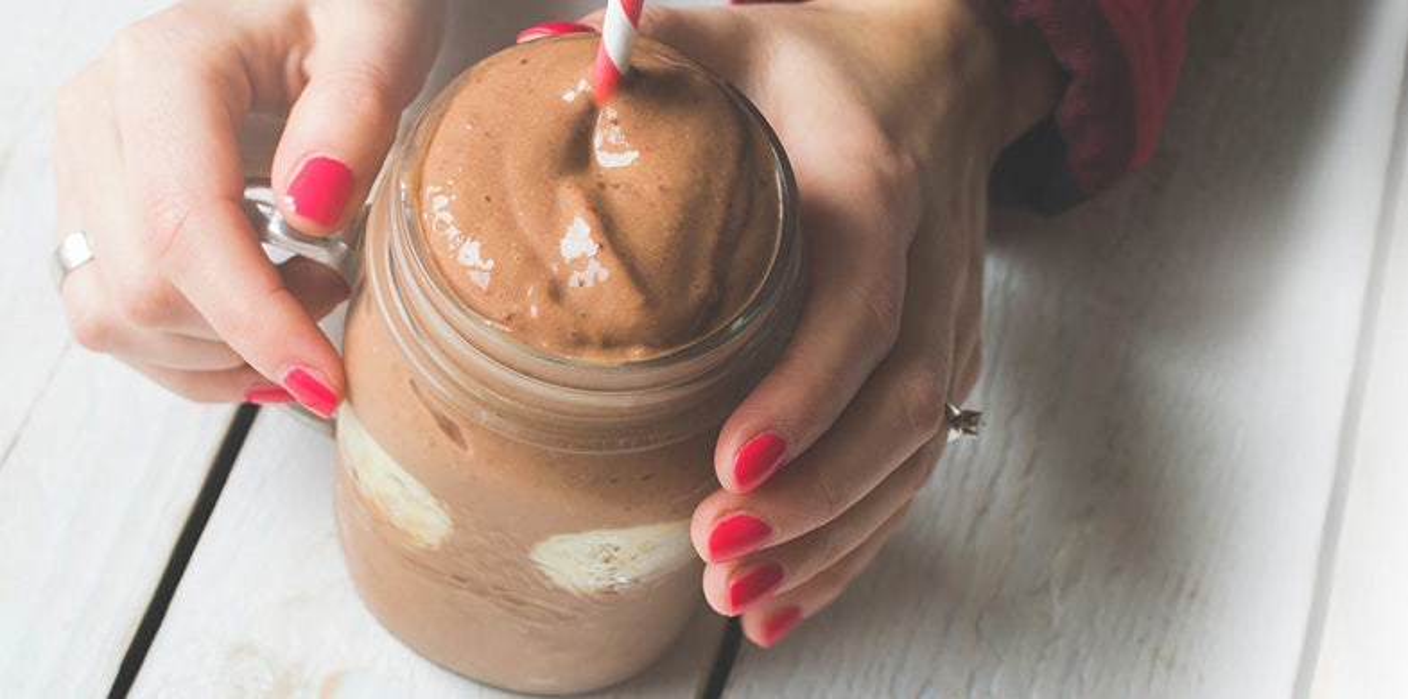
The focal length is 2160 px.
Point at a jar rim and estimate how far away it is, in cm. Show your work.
Position in the image: (567, 361)
Opposite edges: (409, 250), (797, 253)
Apparent span = sqrt((797 - 409)^2 + (253 - 250)^2) = 388 px
Physical span: about 6.7 cm
Distance = focal length * physical span / apparent span = 2160 * 6.7 / 388 = 37.3 cm
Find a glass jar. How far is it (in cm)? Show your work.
Position in the image: (530, 461)
Opposite edges: (460, 79), (508, 687)
Apparent span = sqrt((508 - 460)^2 + (687 - 79)^2) = 610 px
Physical span: about 11.6 cm
Distance = focal length * physical span / apparent span = 2160 * 11.6 / 610 = 41.1 cm
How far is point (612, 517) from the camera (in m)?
0.41
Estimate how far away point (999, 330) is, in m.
0.55
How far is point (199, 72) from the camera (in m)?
0.45
